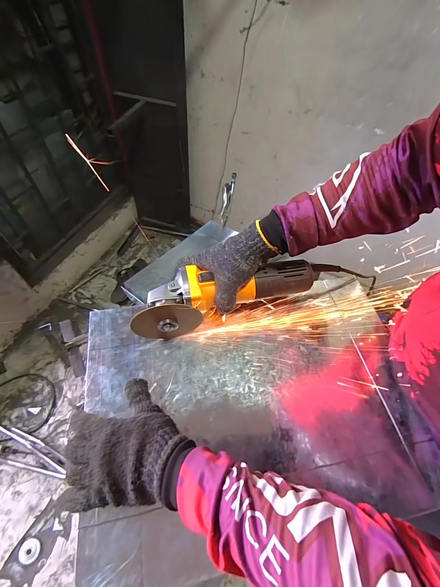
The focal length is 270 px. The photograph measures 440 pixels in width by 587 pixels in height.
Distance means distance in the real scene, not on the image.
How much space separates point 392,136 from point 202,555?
1262 mm

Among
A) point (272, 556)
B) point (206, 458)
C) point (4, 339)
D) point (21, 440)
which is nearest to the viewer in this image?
point (272, 556)

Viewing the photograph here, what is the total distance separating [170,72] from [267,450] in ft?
4.47

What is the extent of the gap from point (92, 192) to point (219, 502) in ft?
5.07

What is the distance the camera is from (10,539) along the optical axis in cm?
84.0

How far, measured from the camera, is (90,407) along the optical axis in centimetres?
37.2

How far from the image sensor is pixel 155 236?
166.2 centimetres

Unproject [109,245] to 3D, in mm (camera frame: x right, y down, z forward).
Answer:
(-659, -288, 1591)

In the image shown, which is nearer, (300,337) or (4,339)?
(300,337)

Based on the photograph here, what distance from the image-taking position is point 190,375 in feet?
1.34

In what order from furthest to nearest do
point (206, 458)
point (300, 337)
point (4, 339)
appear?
1. point (4, 339)
2. point (300, 337)
3. point (206, 458)

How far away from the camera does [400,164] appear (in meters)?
0.30

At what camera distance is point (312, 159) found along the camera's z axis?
1.18m

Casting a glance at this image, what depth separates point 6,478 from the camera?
0.93 meters

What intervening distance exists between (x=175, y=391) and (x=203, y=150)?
1316 mm

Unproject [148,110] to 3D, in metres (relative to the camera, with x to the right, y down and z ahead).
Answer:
(-0.290, -0.738, 1.074)

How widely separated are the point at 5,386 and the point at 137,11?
1.50 meters

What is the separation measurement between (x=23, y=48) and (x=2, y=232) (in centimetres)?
66.1

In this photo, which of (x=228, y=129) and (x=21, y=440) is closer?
(x=21, y=440)

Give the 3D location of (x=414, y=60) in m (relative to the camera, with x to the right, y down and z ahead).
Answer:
(0.586, -0.701, 0.802)

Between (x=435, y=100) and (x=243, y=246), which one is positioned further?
(x=435, y=100)

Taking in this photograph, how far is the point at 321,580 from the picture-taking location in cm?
17.9

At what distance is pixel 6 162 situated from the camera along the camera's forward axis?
3.309 ft
